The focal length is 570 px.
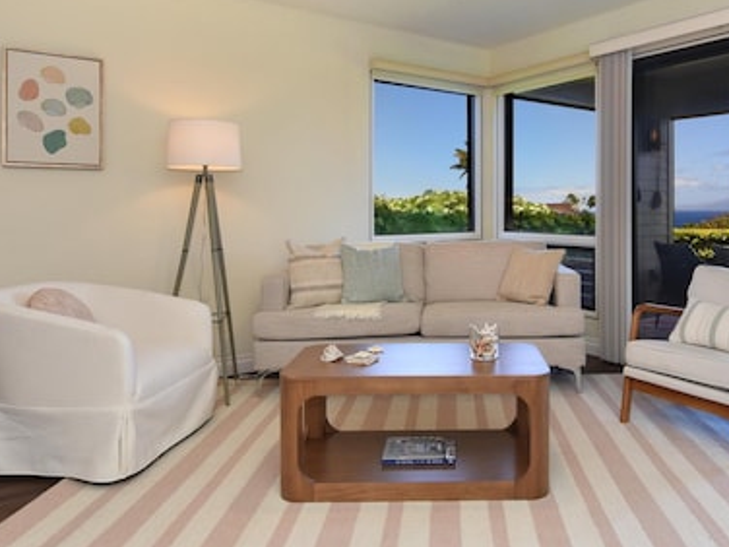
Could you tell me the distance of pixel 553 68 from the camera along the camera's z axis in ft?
14.7

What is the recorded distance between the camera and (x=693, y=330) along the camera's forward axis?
2.86 m

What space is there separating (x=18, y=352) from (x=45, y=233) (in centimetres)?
125

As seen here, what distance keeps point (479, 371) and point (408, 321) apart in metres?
1.40

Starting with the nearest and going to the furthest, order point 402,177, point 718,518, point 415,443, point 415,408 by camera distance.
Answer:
1. point 718,518
2. point 415,443
3. point 415,408
4. point 402,177

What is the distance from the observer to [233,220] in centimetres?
440

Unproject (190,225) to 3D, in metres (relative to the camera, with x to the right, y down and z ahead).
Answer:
(-1.04, -0.31, 3.78)

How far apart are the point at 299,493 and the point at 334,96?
3170mm

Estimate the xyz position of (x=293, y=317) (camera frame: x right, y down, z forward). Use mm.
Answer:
(-415, 262, 3808)

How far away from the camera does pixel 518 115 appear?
17.1 ft

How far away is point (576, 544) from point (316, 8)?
3.94 metres

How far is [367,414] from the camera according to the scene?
11.4ft

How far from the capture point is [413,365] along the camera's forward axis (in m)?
2.57

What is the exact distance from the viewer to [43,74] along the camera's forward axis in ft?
12.3

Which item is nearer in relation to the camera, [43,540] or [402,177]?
[43,540]

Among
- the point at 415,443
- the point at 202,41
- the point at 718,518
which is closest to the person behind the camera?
the point at 718,518

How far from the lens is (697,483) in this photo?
2.32m

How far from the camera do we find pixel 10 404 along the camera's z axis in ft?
9.57

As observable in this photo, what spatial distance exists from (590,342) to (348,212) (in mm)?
2240

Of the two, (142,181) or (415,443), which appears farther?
(142,181)

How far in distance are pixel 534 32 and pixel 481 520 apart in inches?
158

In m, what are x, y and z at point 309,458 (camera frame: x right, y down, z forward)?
(-0.22, 0.81, 2.71)

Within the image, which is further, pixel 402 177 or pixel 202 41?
pixel 402 177
